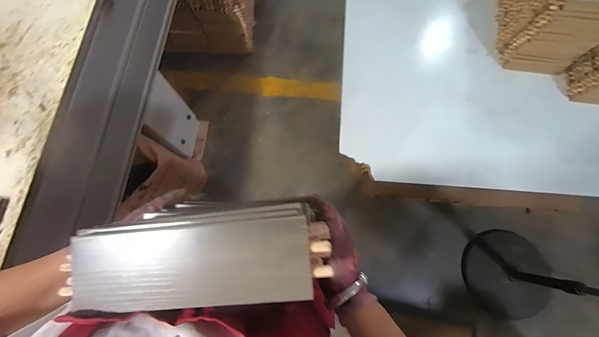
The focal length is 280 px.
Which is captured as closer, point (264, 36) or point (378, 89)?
point (378, 89)

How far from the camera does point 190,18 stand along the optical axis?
4.414 feet

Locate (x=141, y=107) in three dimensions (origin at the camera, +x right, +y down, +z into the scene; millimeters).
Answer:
(-519, -199, 909)

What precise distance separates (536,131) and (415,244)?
0.700m

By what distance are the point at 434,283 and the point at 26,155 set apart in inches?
59.02

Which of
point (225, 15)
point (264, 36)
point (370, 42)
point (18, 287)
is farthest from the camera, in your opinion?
point (264, 36)

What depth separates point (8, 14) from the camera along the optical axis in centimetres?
66.7

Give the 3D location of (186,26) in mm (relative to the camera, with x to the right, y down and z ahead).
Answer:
(-571, -715, 1391)

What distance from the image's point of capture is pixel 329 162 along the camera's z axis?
1.401 m

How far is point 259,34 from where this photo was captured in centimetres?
165.9

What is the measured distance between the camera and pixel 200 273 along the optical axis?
232mm

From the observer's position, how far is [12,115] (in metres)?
0.592

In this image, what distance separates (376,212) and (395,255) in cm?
24.3

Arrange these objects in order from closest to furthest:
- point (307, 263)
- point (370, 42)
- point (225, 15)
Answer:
point (307, 263) → point (370, 42) → point (225, 15)

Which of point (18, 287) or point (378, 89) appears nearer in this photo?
point (18, 287)

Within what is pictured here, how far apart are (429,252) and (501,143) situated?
0.631 metres

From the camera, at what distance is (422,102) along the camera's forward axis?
103.9 centimetres

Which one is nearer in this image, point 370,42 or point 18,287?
point 18,287

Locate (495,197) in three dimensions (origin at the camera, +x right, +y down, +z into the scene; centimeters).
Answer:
(88.5, 13.1, 124.4)

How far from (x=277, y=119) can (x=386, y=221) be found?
2.675ft

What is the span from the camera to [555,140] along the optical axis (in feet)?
3.252

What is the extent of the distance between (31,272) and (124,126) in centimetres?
62.7

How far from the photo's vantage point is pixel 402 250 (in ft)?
4.571
